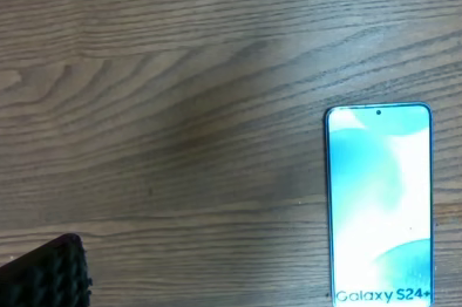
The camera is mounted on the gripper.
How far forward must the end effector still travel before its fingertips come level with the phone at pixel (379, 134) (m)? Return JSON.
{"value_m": 0.170}

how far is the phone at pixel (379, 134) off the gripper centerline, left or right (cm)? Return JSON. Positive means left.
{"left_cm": -7.7}

